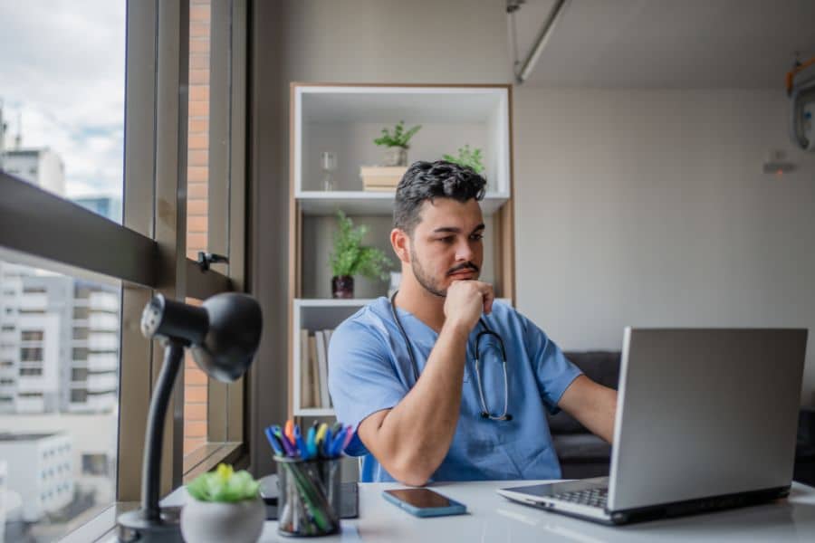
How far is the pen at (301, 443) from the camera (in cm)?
102.1
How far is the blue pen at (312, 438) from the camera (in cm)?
101.7
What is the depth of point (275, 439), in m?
1.034
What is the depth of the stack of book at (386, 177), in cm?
319.3
